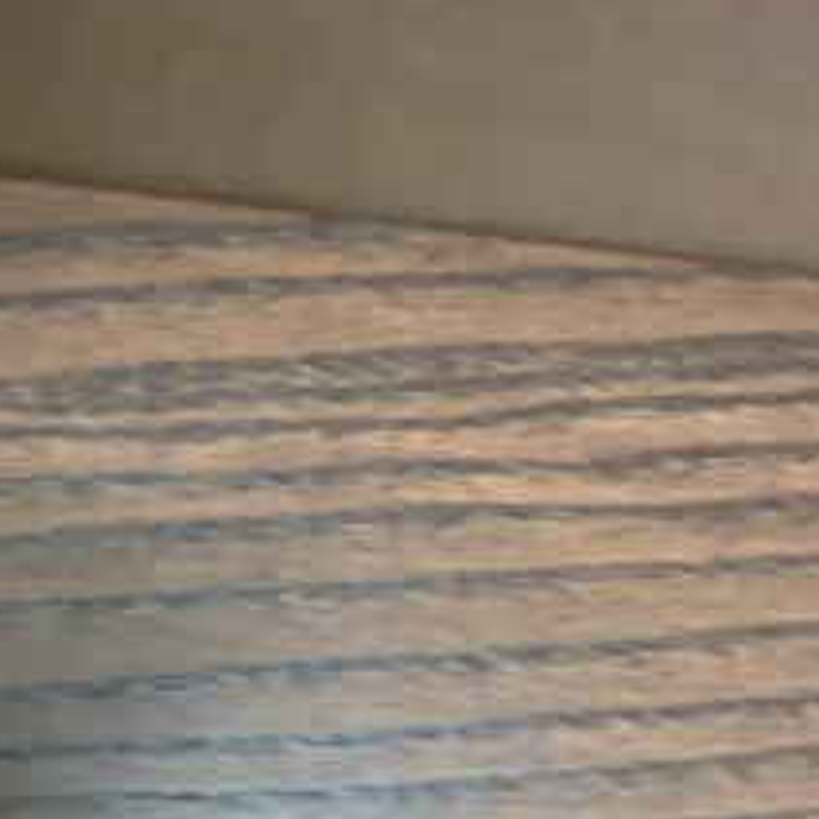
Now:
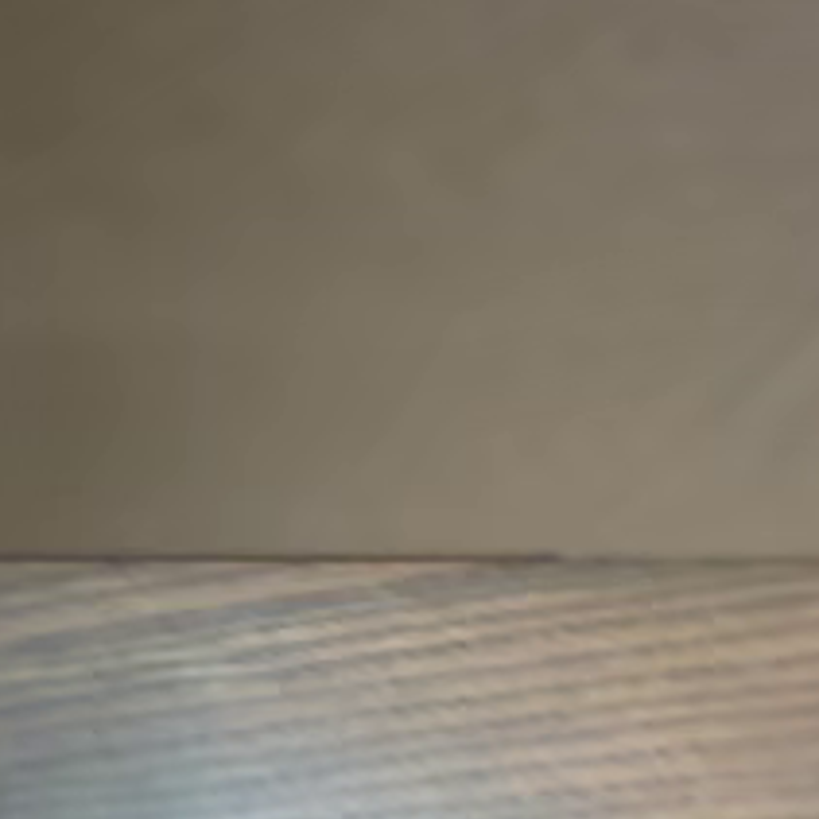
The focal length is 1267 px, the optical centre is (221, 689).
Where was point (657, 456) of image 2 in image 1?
out of view
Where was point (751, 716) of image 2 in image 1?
out of view
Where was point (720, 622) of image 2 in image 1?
out of view
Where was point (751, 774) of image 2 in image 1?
out of view
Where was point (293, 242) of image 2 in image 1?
out of view
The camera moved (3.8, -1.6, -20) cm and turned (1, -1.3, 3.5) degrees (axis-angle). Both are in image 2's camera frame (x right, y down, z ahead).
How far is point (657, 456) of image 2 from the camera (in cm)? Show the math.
Match in image 1: out of view, so can't triangulate
Estimated depth ≈ 29.5 cm
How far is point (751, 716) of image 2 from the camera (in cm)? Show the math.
Match in image 1: out of view, so can't triangulate
Estimated depth ≈ 35.4 cm
